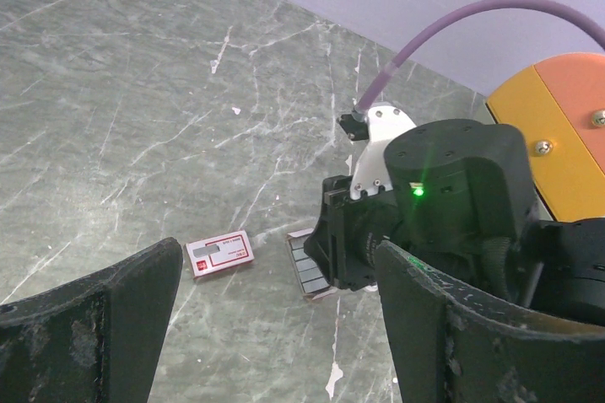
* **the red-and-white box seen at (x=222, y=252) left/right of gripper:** left
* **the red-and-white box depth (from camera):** 39.8 centimeters
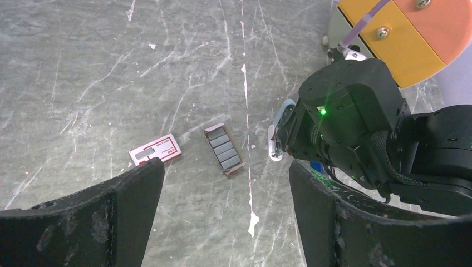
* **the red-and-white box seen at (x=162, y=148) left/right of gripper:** left
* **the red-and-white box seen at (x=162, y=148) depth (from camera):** 36.6 centimeters
